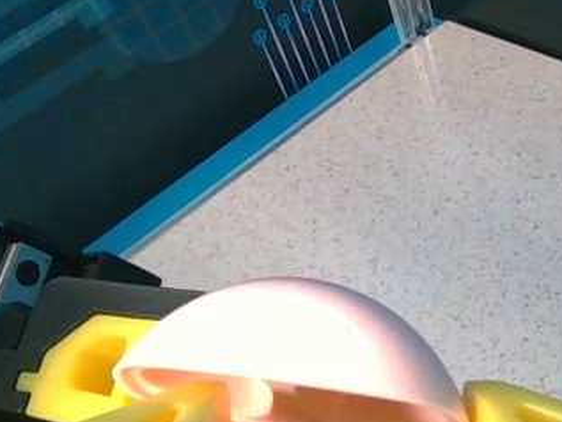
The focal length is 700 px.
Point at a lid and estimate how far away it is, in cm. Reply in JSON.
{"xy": [316, 362], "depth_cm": 8.4}
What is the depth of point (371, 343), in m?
0.086
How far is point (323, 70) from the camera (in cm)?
90.7
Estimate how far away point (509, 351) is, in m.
0.542
